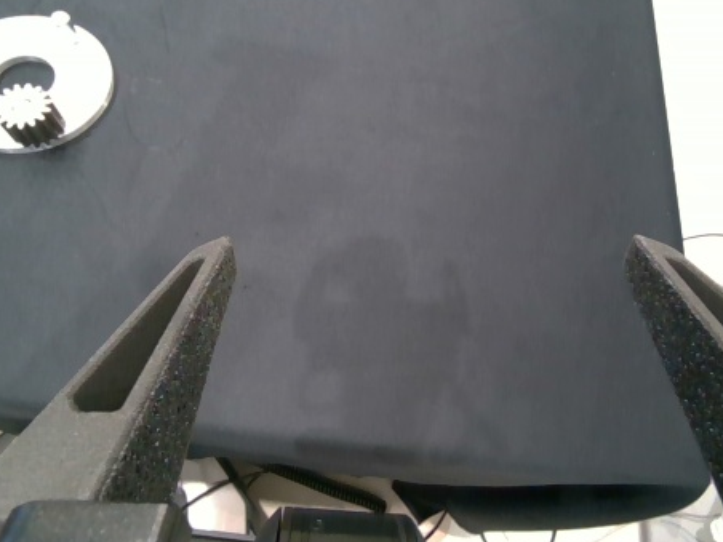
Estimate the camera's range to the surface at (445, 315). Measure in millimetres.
403 millimetres
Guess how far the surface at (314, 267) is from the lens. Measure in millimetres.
409 millimetres
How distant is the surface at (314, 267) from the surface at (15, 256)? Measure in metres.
0.220 metres
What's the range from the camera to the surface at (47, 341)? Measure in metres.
0.373 metres
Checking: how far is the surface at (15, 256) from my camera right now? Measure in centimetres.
39.4 centimetres
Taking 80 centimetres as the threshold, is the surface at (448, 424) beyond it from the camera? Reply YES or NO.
NO
